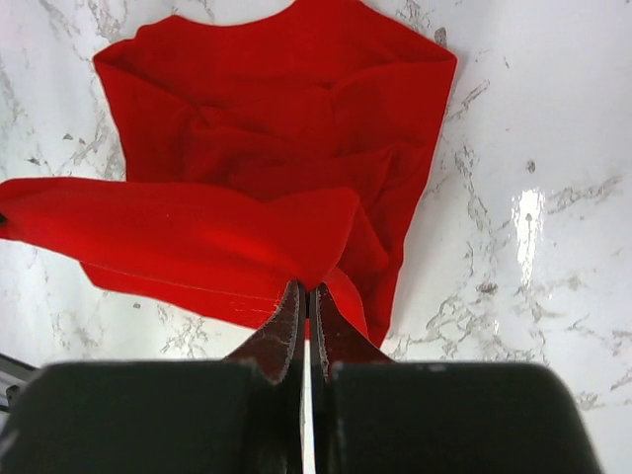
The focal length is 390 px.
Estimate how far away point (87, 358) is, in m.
0.47
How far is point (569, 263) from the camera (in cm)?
23.7
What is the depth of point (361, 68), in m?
0.25
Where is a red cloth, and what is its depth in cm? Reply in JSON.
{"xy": [279, 133], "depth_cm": 28.3}
